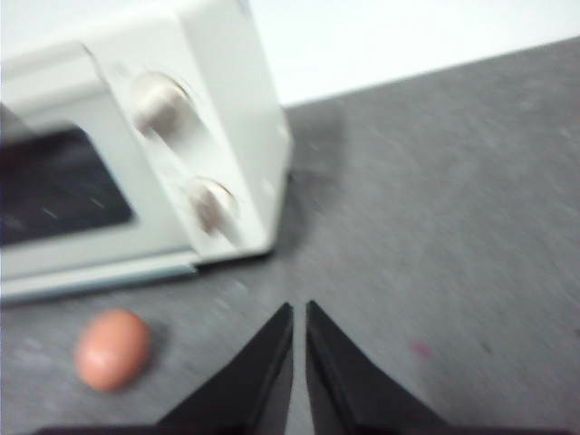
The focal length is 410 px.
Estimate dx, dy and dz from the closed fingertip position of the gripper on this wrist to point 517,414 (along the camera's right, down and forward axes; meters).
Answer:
(0.110, 0.071, 0.083)

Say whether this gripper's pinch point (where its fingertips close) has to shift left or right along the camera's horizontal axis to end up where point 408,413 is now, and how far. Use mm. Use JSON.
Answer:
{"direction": "right", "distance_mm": 17}

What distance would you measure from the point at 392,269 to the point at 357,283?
0.03m

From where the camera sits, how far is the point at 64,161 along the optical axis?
0.30 meters

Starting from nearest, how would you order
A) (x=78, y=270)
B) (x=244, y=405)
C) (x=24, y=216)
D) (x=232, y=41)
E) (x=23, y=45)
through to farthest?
(x=244, y=405) → (x=23, y=45) → (x=232, y=41) → (x=24, y=216) → (x=78, y=270)

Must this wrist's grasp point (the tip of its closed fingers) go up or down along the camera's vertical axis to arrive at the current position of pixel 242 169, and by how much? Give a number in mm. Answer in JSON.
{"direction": "up", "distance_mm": 63}

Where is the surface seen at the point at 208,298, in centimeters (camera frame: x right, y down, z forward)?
(-7.4, 6.9, 34.4)

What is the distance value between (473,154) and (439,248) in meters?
0.15

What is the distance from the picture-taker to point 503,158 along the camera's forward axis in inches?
15.80

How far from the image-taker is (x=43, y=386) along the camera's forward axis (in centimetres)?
31.0

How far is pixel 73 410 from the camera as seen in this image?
0.28 meters

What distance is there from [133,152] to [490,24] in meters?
0.57

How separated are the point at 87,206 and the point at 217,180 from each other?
0.375ft

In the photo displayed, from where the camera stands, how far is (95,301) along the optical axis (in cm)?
38.3

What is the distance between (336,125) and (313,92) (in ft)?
0.44

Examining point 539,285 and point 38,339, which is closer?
point 539,285

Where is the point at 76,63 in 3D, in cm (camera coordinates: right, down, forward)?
(-13.9, -9.6, 25.8)

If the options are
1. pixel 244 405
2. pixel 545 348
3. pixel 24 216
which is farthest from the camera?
pixel 24 216

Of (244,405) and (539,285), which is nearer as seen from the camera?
(244,405)

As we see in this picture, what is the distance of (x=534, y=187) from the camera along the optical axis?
1.156 feet

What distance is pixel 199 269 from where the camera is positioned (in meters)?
0.38

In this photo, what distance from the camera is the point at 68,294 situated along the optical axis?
1.326ft

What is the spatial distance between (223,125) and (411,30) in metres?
0.47

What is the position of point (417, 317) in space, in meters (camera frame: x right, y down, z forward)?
(0.080, 0.067, 0.272)

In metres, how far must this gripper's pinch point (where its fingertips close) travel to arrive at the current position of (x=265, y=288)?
0.21

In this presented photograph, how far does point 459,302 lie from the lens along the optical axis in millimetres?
273

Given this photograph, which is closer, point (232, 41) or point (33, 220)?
point (232, 41)
